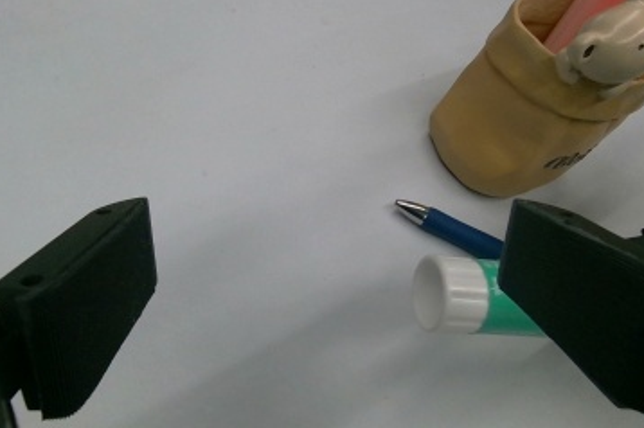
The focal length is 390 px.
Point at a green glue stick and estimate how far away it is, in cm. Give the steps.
Pixel: (463, 304)
Opposite edges: (477, 331), (480, 259)
Size in the image = √((480 − 477)² + (331 − 259)²) = 72 px
Real size ≈ 2.4 cm
Distance = focal length × real size / size in the image = 390 × 2.4 / 72 = 13.0 cm
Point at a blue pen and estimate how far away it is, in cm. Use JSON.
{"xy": [430, 218], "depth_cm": 18.8}
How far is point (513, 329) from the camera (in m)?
0.120
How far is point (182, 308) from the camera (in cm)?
16.0
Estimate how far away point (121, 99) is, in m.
0.212
